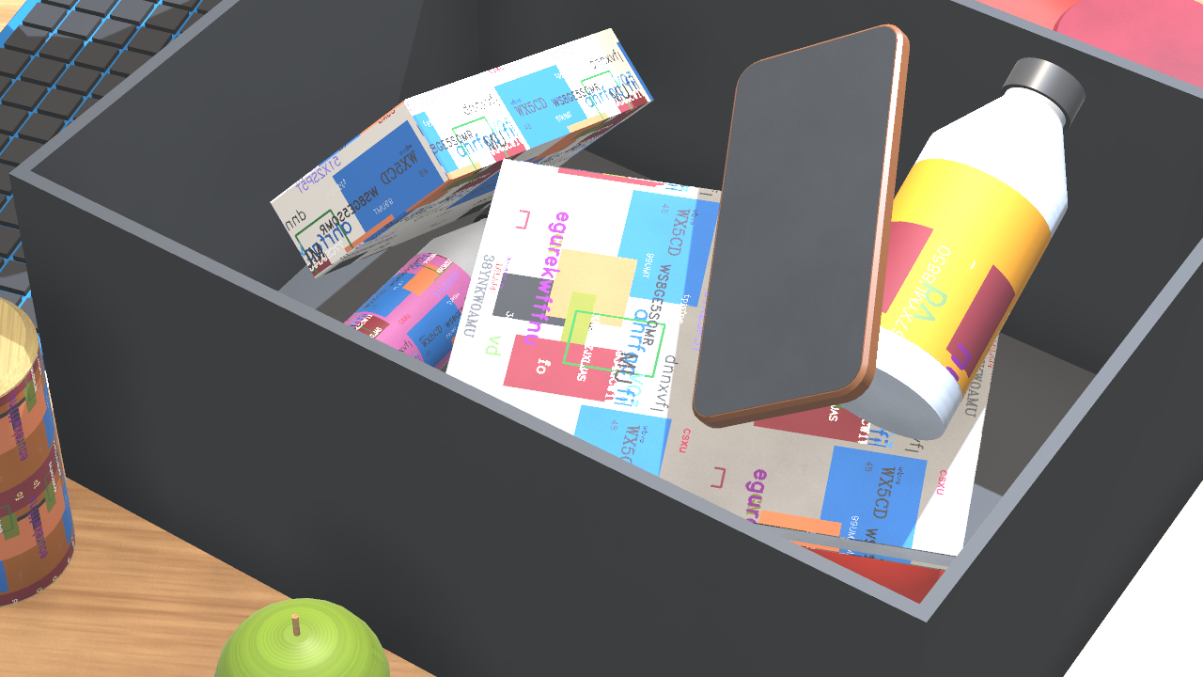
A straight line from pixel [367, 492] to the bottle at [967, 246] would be 0.243 m long.
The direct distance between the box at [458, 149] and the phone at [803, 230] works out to 0.157 m.
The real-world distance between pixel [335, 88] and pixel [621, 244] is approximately 0.189 m.
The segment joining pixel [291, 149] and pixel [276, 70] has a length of 0.048 m.
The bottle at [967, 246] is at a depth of 1.073 m.
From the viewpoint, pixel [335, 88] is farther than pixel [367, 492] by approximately 0.179 m.
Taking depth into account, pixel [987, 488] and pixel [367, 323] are 0.270 m apart.
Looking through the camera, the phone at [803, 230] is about 1.092 m away.
